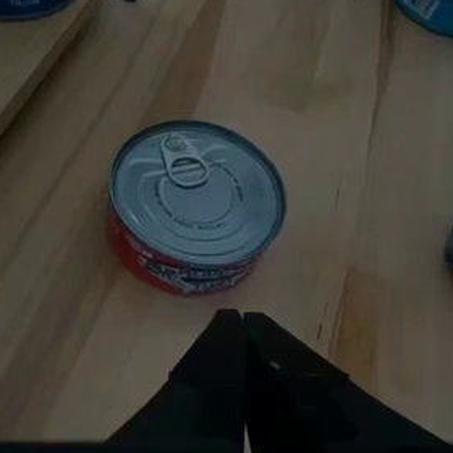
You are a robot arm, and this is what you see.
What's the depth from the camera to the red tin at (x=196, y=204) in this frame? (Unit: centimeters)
Approximately 24.7 cm.
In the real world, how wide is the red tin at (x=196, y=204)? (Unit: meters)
Approximately 0.083 m.
